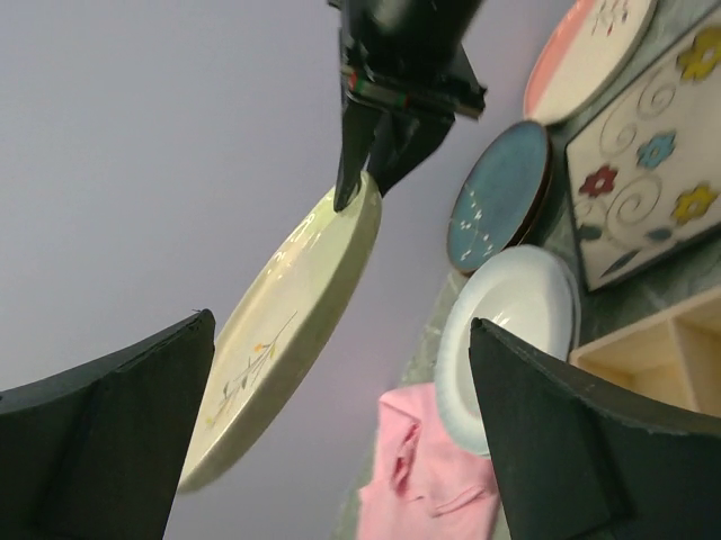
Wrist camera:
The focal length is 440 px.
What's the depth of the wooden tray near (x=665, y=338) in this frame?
28.5 centimetres
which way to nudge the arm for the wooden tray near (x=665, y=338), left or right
right
